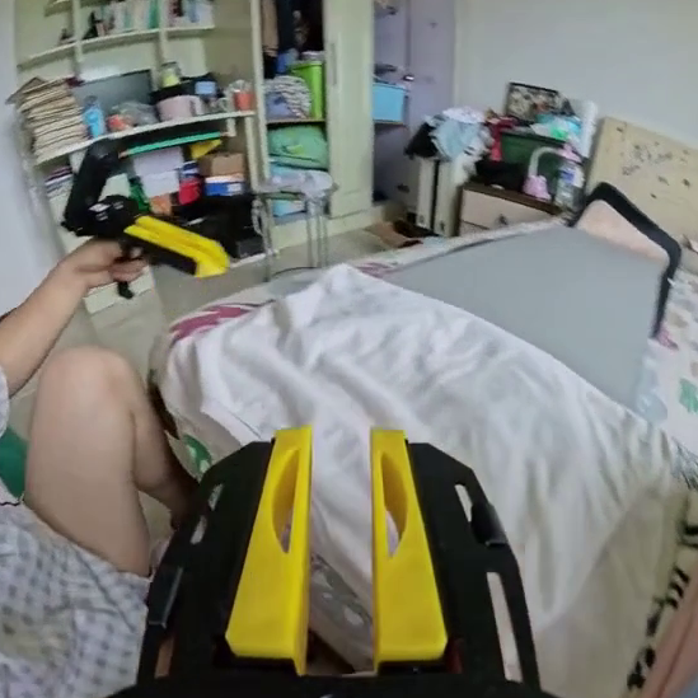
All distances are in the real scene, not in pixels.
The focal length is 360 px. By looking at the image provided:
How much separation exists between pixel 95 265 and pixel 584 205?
71.02 inches

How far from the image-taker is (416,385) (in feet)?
1.26

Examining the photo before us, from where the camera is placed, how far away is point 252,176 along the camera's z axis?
2136mm

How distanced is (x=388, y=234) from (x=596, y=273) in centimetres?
159.0

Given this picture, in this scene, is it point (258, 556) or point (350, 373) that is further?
point (350, 373)

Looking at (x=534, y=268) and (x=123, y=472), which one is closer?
(x=123, y=472)

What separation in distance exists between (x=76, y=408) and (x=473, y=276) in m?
0.68

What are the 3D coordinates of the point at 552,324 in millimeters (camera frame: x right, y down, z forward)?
(323, -53, 532)

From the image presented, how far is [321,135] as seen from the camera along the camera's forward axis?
2.30 meters

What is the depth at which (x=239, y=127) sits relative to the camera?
2023mm

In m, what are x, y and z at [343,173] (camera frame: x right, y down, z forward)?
(-0.032, -1.259, 2.482)

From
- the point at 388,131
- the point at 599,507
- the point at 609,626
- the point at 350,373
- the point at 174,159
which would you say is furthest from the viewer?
the point at 388,131

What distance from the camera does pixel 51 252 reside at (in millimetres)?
1934

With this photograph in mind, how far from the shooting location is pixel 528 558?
0.23 meters

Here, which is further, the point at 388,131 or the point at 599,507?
the point at 388,131

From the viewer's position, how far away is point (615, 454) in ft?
1.01

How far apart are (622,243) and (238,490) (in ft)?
6.06

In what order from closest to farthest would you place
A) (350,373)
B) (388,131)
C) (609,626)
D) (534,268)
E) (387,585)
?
(387,585) < (609,626) < (350,373) < (534,268) < (388,131)

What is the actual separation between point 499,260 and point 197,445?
0.73m

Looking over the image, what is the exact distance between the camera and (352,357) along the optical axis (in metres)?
0.43

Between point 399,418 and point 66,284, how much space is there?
44.3 centimetres

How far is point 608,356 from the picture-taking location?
461 millimetres

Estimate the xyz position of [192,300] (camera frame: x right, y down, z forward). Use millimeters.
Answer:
(-821, -286, 1833)
